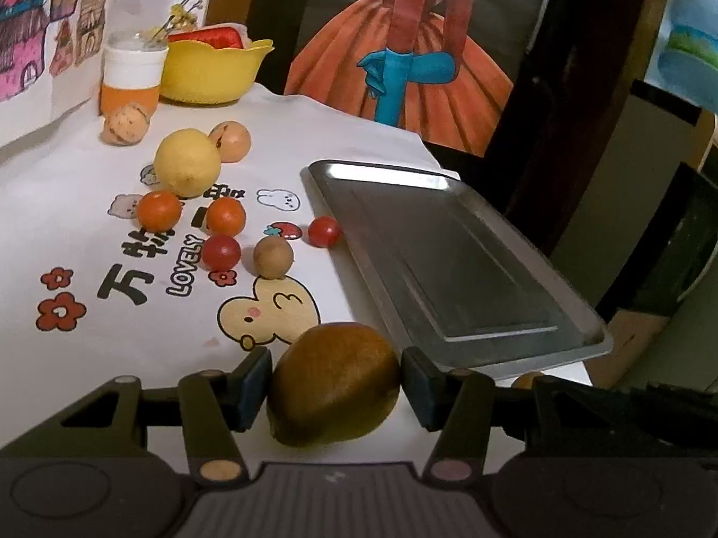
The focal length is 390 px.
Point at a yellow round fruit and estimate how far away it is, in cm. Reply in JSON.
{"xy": [186, 162], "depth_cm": 28.2}
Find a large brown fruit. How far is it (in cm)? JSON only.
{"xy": [336, 380], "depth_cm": 11.4}
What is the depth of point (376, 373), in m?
0.119
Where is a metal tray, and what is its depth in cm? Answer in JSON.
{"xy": [460, 287], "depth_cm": 30.2}
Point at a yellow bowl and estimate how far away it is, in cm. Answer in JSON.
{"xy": [201, 74], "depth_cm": 46.8}
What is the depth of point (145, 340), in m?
0.185
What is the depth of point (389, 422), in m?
0.186
